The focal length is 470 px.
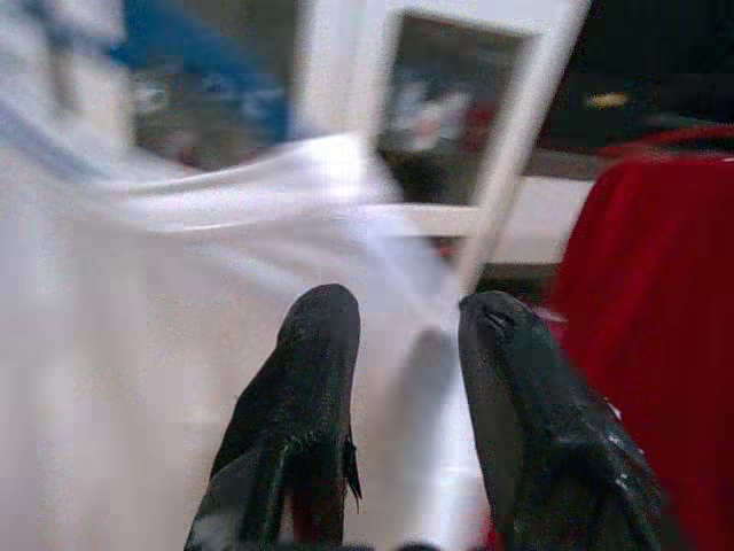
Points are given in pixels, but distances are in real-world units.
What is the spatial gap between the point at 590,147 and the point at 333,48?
1.804 feet

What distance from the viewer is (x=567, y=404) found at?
0.061 m

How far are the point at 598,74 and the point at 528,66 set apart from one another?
0.163 meters

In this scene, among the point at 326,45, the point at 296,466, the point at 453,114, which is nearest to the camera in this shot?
the point at 296,466

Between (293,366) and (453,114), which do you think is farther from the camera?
(453,114)

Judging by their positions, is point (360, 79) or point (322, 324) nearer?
point (322, 324)

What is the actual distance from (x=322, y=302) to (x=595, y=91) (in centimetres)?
93.8

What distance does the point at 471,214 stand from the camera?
33.49 inches

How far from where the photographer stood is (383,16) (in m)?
0.638

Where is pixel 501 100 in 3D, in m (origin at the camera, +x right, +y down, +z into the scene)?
(0.227, -0.306, 0.794)

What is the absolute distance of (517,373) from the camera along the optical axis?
2.60 inches

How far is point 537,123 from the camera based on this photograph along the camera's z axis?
2.785 ft

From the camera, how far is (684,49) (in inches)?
32.82

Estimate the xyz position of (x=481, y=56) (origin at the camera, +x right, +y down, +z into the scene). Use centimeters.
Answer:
(18.5, -37.0, 76.9)

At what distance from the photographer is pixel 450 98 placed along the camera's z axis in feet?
2.619

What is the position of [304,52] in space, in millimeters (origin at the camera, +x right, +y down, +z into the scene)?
(-88, -302, 616)

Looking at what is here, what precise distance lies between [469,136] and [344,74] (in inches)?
10.73

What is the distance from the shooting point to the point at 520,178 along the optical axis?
0.869 m

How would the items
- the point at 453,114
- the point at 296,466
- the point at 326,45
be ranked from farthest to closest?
the point at 453,114, the point at 326,45, the point at 296,466

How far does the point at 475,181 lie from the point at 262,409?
82.4 cm

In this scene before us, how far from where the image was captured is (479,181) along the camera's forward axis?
834 millimetres

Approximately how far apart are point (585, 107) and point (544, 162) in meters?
0.124

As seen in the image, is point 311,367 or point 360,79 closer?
point 311,367
